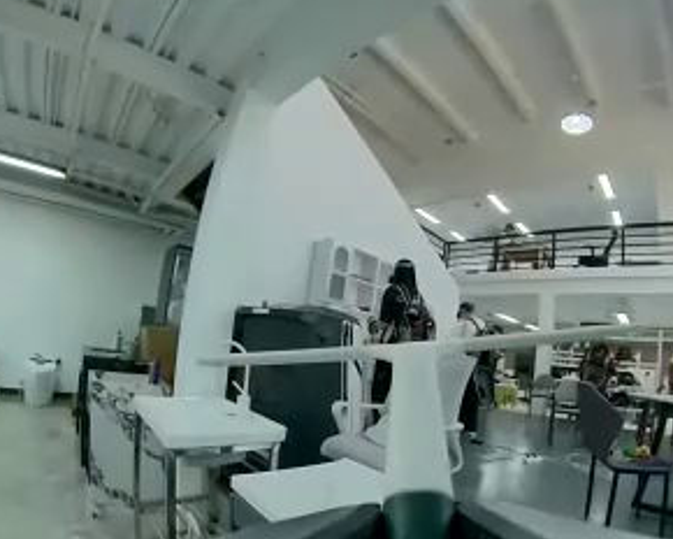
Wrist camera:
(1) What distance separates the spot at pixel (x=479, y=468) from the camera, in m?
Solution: About 2.286 m.
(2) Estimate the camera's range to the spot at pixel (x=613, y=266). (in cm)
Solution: 446.1 cm, roughly.
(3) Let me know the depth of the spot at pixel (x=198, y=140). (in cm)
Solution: It's roughly 282.3 cm from the lens.
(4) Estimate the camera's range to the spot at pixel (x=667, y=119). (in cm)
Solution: It's 423.0 cm away.
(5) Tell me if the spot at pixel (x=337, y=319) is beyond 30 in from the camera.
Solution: yes
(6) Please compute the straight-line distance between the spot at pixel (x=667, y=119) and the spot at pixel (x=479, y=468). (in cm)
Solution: I'd say 646.2 cm.
